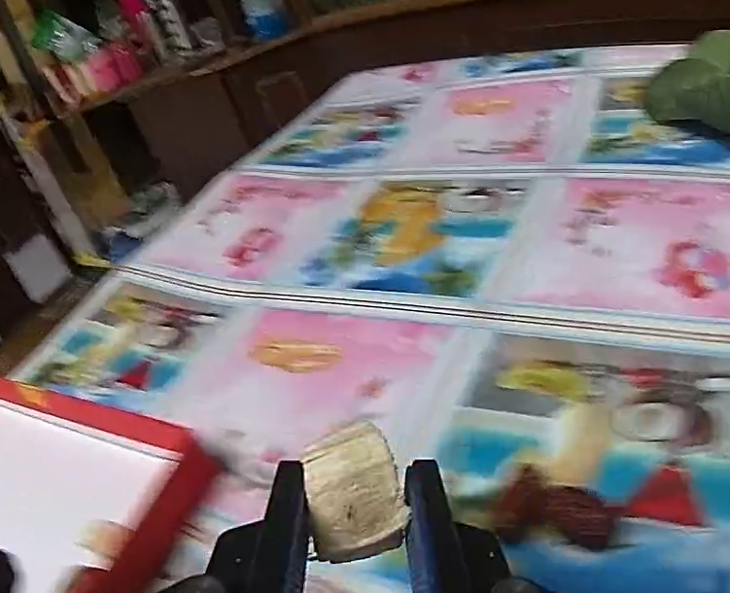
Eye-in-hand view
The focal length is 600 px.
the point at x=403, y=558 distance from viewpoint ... 19.1 cm.
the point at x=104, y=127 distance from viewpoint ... 193.3 cm.
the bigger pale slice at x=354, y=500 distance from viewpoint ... 10.5 cm.
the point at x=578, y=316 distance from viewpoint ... 25.8 cm.
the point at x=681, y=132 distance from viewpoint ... 36.3 cm.
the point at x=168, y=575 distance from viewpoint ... 21.1 cm.
